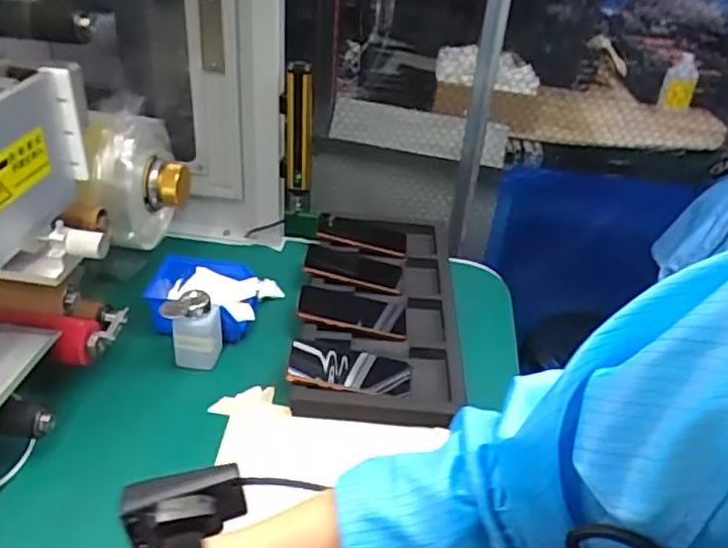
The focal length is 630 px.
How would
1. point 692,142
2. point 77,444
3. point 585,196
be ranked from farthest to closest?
point 585,196, point 692,142, point 77,444

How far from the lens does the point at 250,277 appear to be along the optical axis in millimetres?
887

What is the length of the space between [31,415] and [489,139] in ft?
2.94

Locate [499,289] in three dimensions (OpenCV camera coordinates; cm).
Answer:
(22.8, 2.6, 106.4)

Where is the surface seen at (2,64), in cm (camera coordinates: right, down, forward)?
(-36.8, -21.3, 63.3)

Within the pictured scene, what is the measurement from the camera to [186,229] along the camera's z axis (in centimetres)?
108.2

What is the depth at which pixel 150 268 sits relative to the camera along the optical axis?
88.9 cm

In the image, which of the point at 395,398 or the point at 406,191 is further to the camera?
the point at 406,191

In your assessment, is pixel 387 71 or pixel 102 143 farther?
pixel 387 71

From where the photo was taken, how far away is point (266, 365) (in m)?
0.82

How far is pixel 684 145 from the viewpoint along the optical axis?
1218 mm

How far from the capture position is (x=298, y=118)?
3.200 ft

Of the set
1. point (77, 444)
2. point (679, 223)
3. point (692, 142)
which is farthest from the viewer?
point (692, 142)

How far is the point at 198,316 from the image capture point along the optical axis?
770 millimetres

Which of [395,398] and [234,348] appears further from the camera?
[234,348]

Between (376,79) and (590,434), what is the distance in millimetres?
1270

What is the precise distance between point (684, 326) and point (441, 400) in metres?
0.53

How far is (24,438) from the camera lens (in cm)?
64.8

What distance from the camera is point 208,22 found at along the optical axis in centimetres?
82.1

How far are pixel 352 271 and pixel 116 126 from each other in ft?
1.26

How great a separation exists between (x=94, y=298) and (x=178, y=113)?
0.68 metres

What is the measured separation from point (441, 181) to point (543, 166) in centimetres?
20.1

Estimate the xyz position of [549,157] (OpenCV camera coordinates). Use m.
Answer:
(0.365, -0.230, 1.242)
